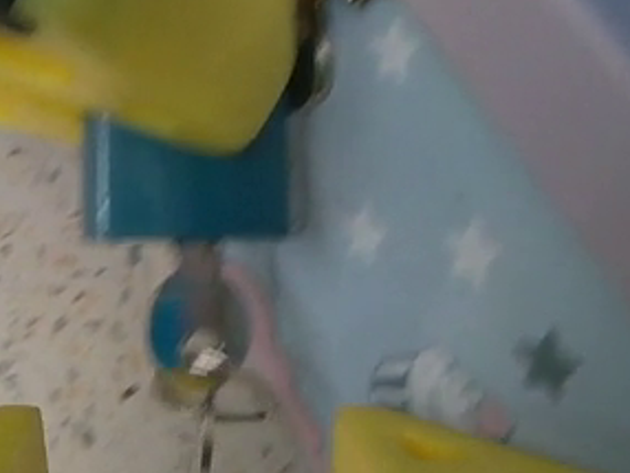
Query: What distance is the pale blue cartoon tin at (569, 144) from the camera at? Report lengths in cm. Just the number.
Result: 8.5
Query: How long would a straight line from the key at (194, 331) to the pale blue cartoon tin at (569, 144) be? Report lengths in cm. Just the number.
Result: 4.5
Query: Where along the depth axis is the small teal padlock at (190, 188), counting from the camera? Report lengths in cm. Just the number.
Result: 9.4
